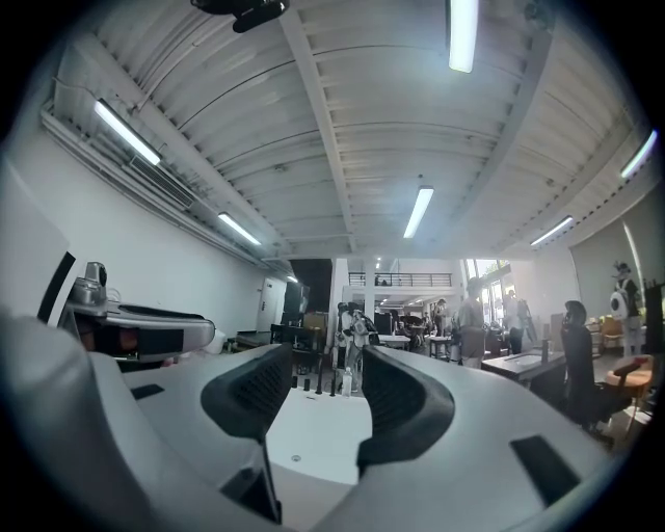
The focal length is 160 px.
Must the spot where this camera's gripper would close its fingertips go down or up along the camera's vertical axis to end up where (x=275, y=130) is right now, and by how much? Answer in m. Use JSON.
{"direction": "up", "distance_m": 1.512}

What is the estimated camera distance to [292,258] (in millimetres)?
4186

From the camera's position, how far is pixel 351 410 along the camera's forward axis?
77.7 centimetres

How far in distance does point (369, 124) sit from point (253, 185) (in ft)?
5.90

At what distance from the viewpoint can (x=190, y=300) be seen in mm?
2717

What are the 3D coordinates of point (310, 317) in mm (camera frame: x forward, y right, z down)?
(3602, -505, 1183)

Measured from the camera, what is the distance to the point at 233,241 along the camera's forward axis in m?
3.66

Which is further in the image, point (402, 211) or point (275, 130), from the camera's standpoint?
point (402, 211)

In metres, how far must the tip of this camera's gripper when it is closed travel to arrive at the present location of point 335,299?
3.96

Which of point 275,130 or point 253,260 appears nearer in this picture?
point 275,130

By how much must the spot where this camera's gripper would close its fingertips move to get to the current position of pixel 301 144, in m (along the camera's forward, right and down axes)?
(1.380, -0.326, -1.433)

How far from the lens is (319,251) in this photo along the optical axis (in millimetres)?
3995

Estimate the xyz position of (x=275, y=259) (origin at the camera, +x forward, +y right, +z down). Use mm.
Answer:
(4246, -1556, -232)

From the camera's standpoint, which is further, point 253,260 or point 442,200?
point 253,260

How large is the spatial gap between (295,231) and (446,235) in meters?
3.10

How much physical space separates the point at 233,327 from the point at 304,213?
12.245 ft

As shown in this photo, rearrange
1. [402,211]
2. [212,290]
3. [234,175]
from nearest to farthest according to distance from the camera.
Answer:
[234,175]
[402,211]
[212,290]

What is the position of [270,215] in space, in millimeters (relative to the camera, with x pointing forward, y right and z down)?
(2816, -1165, -996)

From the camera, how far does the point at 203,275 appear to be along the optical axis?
3064mm

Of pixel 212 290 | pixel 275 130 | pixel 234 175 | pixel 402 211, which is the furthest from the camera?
pixel 212 290

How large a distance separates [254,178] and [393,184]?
1.97 meters

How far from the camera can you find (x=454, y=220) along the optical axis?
2273mm

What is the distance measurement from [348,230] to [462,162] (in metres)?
2.05

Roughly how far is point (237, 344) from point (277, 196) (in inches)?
141.17

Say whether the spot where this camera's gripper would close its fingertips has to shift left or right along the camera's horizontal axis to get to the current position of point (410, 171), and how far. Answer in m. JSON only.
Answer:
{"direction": "right", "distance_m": 1.018}

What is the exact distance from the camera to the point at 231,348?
3.15 meters

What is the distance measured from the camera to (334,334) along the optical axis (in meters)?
3.67
